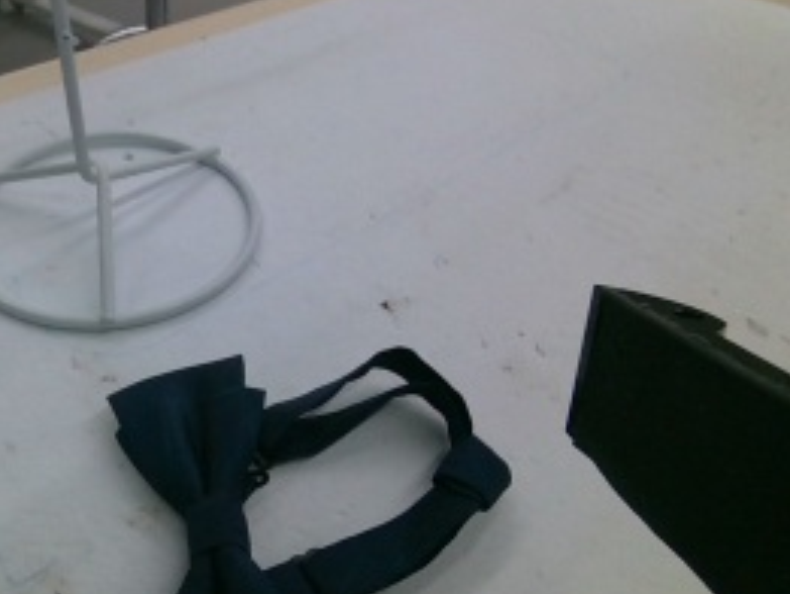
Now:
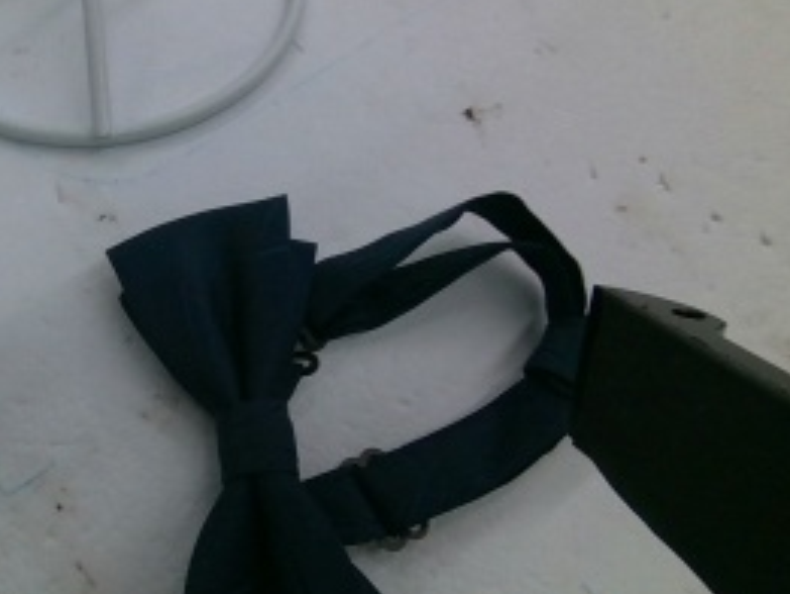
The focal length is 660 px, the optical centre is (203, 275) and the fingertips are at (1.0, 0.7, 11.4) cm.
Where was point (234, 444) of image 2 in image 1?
[198, 528]
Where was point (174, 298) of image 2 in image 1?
[156, 426]
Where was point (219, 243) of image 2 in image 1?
[191, 388]
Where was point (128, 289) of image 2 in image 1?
[123, 425]
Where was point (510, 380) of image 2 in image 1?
[423, 491]
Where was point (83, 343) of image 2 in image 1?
[85, 469]
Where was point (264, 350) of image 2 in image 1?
[223, 460]
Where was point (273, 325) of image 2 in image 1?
[231, 444]
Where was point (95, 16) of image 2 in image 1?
[107, 243]
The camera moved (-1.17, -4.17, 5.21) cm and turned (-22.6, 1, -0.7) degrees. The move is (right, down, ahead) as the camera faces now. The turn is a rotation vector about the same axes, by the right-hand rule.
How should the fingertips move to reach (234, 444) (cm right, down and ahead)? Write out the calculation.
Match in image 1: (198, 528)
Lens distortion: small
Corrected for the turn = (198, 528) rotated by (22.6, -1, 0.7) degrees = (186, 256)
Parallax in y = 256 − 444 = -188 px
Pixels from centre = 256 − 275 = -19 px
Depth = (focal length × move down − pixels from centre × move ahead) ÷ parallax = (660 × (-4.17) − (-19) × 5.21) ÷ (-188) = (-2752.2 − (-98.99)) ÷ (-188) = -2653.21 ÷ (-188) = 14.1 cm
Right of the camera = (x − centre x) × depth ÷ focal length = (234 − 203) × 14.1 ÷ 660 = 0.7 cm
Down from the camera = (y − centre y) × depth ÷ focal length = (444 − 275) × 14.1 ÷ 660 = 3.6 cm
Offset = (right, down, depth) − fingertips = (0.7, 3.6, 14.1) − (1.0, 0.7, 11.4) = (-0.3, 2.9, 2.7) cm
Between the fingers? no
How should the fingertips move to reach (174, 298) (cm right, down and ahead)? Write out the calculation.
Match in image 1: (156, 426)
Lens distortion: small
Corrected for the turn = (156, 426) rotated by (22.6, -1, 0.7) degrees = (145, 161)
Parallax in y = 161 − 298 = -137 px
Pixels from centre = 161 − 275 = -114 px
Depth = (focal length × move down − pixels from centre × move ahead) ÷ parallax = (660 × (-4.17) − (-114) × 5.21) ÷ (-137) = (-2752.2 − (-593.94)) ÷ (-137) = -2158.26 ÷ (-137) = 15.8 cm
Right of the camera = (x − centre x) × depth ÷ focal length = (174 − 203) × 15.8 ÷ 660 = -0.7 cm
Down from the camera = (y − centre y) × depth ÷ focal length = (298 − 275) × 15.8 ÷ 660 = 0.6 cm
Offset = (right, down, depth) − fingertips = (-0.7, 0.6, 15.8) − (1.0, 0.7, 11.4) = (-1.7, -0.1, 4.4) cm
Between the fingers? no
